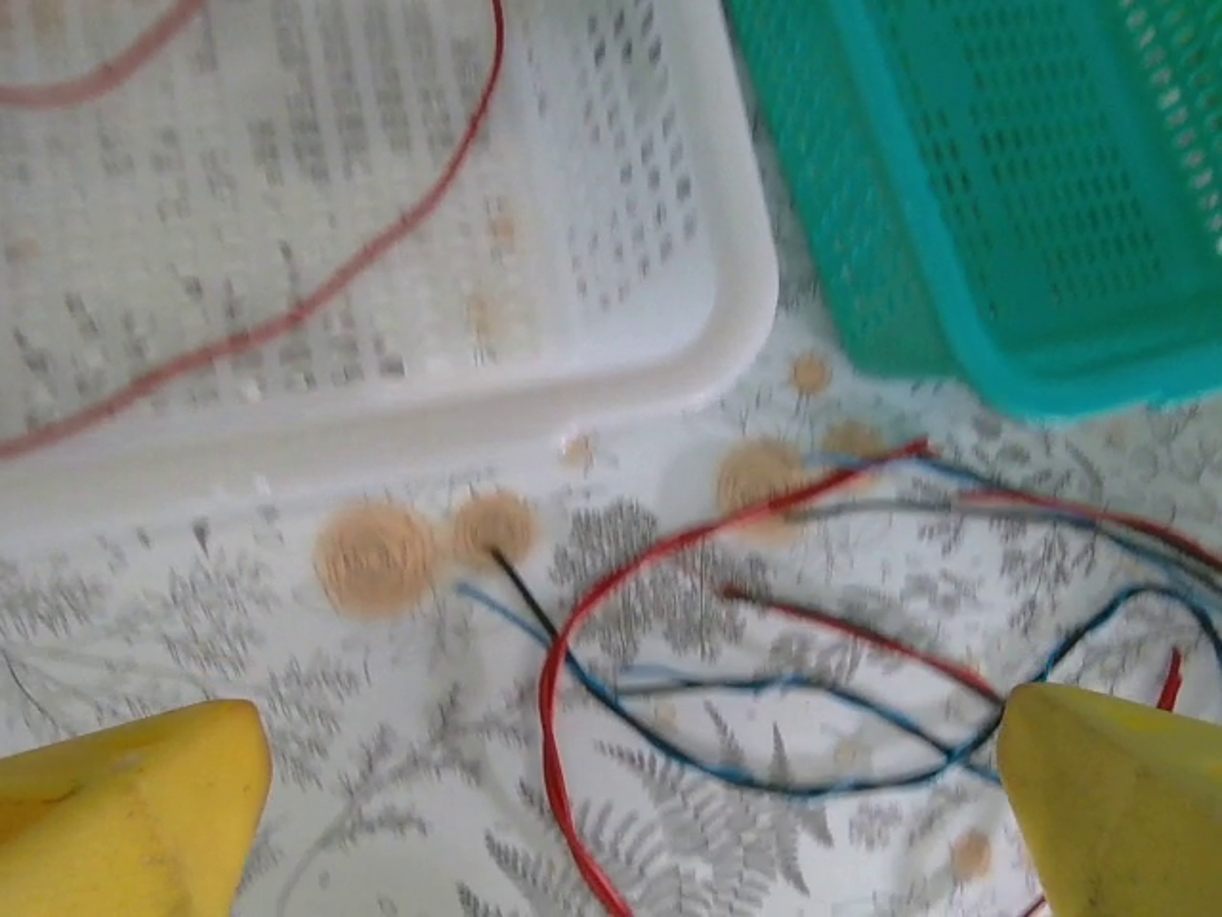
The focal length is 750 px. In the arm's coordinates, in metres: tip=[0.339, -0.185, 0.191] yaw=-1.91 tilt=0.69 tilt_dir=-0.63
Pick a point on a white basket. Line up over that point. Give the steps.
White basket: at (587, 281)
Where the gripper would land: (511, 659)
Offset right in the image ≈ 0.023 m
Offset up in the image ≈ 0.133 m
Image right, in the arm's axes = (cos(yaw), sin(yaw)) = (cos(-1.91), sin(-1.91)) = (-0.333, -0.943)
Image up, in the arm's axes = (-sin(yaw), cos(yaw)) = (0.943, -0.333)
Move = offset right × image right + offset up × image up = 0.023 × (-0.333, -0.943) + 0.133 × (0.943, -0.333) = (0.118, -0.066) m
New position = tip + move = (0.339, -0.185) + (0.118, -0.066) = (0.457, -0.251) m
Distance to move = √(0.118² + (-0.066)²) = 0.135 m
Lined up before moving (within 0.02 m)? 0.135 ≥ 0.02, so no
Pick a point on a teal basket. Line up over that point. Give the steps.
Teal basket: at (1003, 163)
Where the gripper would land: (511, 659)
Offset right in the image ≈ 0.221 m
Offset up in the image ≈ 0.216 m
Image right, in the arm's axes = (cos(yaw), sin(yaw)) = (cos(-1.91), sin(-1.91)) = (-0.333, -0.943)
Image up, in the arm's axes = (-sin(yaw), cos(yaw)) = (0.943, -0.333)
Move = offset right × image right + offset up × image up = 0.221 × (-0.333, -0.943) + 0.216 × (0.943, -0.333) = (0.130, -0.280) m
New position = tip + move = (0.339, -0.185) + (0.130, -0.280) = (0.469, -0.465) m
Distance to move = √(0.130² + (-0.280)²) = 0.309 m
Lined up before moving (within 0.02 m)? 0.309 ≥ 0.02, so no
